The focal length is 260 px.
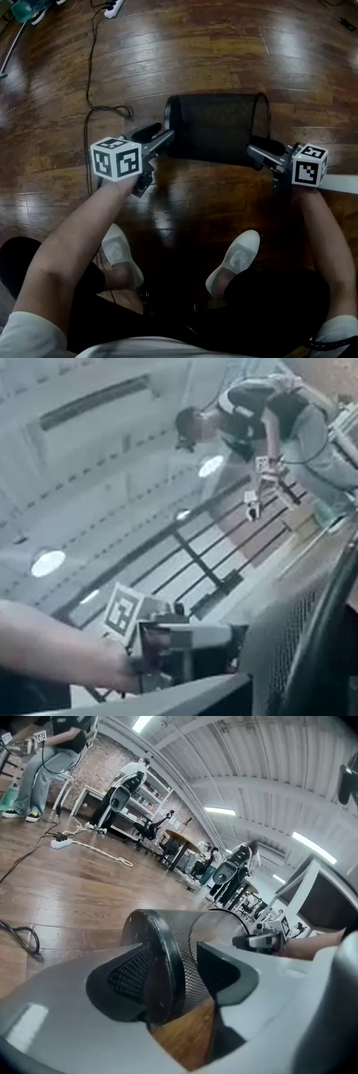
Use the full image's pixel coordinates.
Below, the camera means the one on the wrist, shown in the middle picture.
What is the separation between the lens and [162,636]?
32.2 cm

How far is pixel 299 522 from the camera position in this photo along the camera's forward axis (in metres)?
2.28

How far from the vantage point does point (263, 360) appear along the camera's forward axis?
3.79m

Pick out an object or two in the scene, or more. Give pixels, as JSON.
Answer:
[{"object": "thin rim wire", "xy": [310, 640]}]

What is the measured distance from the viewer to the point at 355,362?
8.769 feet

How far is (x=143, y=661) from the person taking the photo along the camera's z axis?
32.5cm
